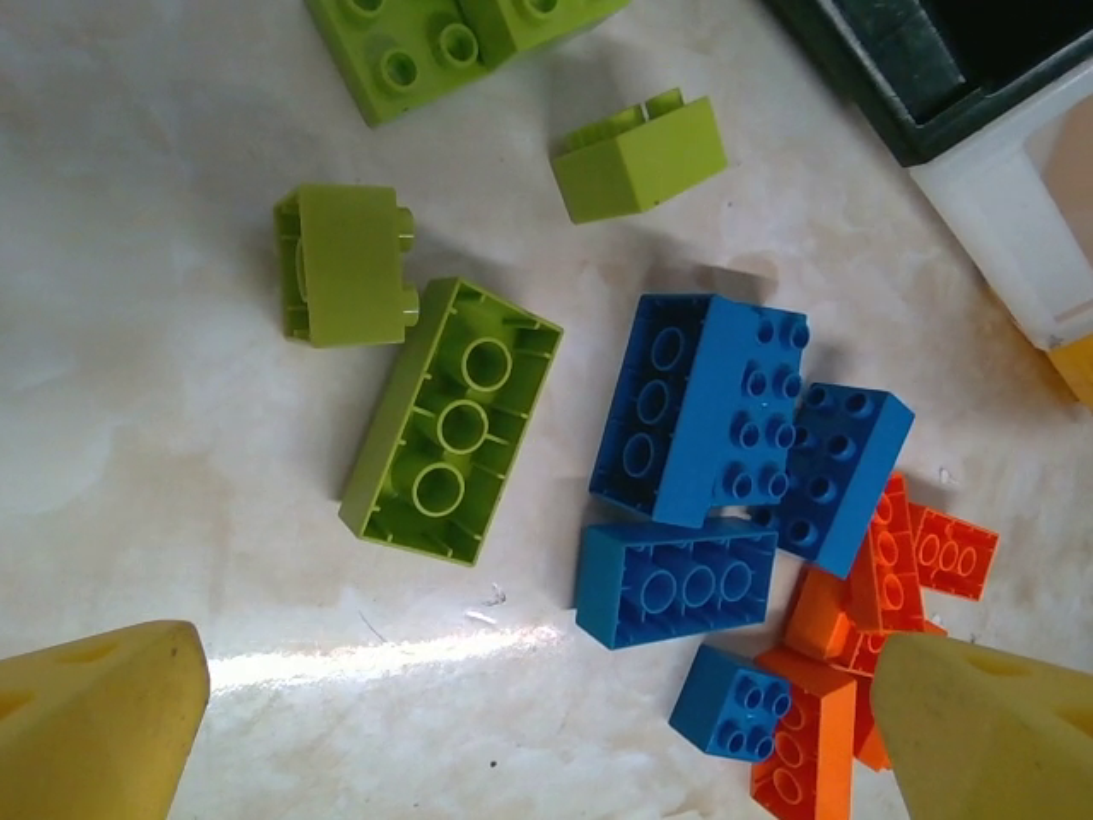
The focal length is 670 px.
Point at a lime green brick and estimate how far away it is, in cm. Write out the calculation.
Position in the image: (344, 234)
Opposite edges: (341, 186), (352, 344)
Apparent size = √((352 − 341)² + (344 − 186)²) = 158 px
Actual size ≈ 3.1 cm
Depth = focal length × actual size / apparent size = 670 × 3.1 / 158 = 13.1 cm
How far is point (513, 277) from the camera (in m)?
0.186
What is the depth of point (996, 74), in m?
0.201
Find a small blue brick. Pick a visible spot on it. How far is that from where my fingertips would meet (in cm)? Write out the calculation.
Where the fingertips would meet: pixel (540, 661), depth ≈ 9.4 cm
Small blue brick: pixel (730, 708), depth ≈ 22.8 cm
Ahead = object depth − fingertip depth = 22.8 − 9.4 = 13.4 cm
Right of the fingertips ≈ 6.6 cm
Down from the fingertips ≈ 6.5 cm
Distance = √(ahead² + right² + down²) = √(13.4² + 6.6² + 6.5²) = 16.3 cm
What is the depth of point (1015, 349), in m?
0.322
